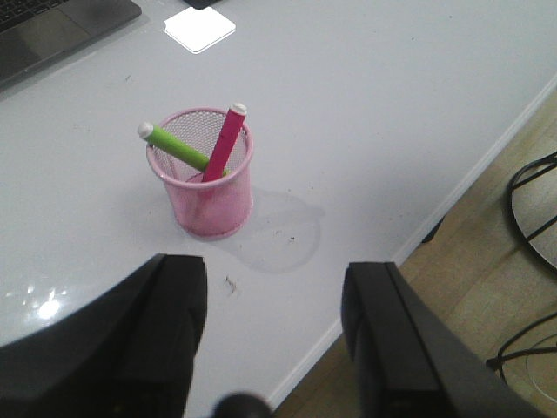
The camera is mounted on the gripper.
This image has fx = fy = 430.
Q1. Depth estimate for the spot at pixel (493,287), please.
A: 0.643 m
B: 2.490 m
C: 1.265 m
A1. C

Q2. Estimate the distance from the camera to the spot at pixel (43,240).
A: 0.051 m
B: 0.208 m
C: 0.103 m
D: 0.418 m
A2. D

Q3. Does the spot at pixel (94,103) or the spot at pixel (486,321) sit farther from the camera?
A: the spot at pixel (486,321)
B: the spot at pixel (94,103)
A3. A

